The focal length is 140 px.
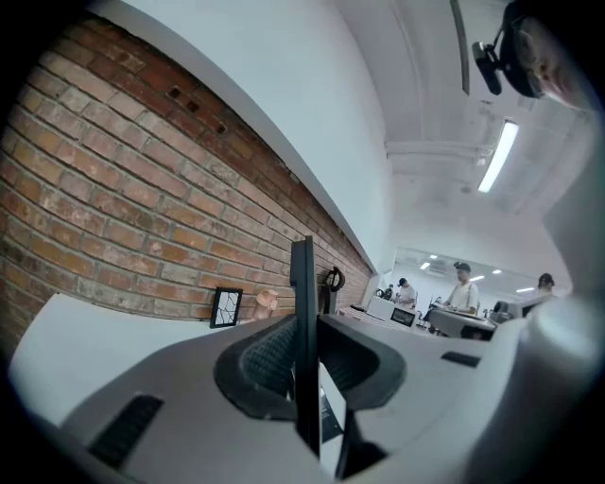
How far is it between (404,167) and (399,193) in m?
0.723

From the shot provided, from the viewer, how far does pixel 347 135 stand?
2.217ft

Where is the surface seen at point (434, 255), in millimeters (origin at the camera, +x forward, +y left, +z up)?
(2110, -2466, -249)

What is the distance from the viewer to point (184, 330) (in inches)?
12.63

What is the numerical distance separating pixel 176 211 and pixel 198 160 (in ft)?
0.537

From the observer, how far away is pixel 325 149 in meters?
0.553

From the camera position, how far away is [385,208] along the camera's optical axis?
181.7 cm

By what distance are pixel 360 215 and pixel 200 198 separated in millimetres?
1000

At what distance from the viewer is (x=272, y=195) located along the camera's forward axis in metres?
0.567

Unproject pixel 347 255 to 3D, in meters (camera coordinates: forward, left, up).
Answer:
(1.332, -0.425, -0.128)

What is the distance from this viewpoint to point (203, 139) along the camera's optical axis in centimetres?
31.9

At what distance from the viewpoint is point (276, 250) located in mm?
639

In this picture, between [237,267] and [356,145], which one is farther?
[356,145]

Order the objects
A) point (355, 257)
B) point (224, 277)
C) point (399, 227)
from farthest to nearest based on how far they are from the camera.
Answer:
point (399, 227)
point (355, 257)
point (224, 277)

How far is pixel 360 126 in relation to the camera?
803 millimetres

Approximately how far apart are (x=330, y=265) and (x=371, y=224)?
65.0cm

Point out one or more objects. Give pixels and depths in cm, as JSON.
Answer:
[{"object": "handset", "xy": [302, 313], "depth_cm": 10.5}]

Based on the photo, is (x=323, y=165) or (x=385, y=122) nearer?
(x=323, y=165)
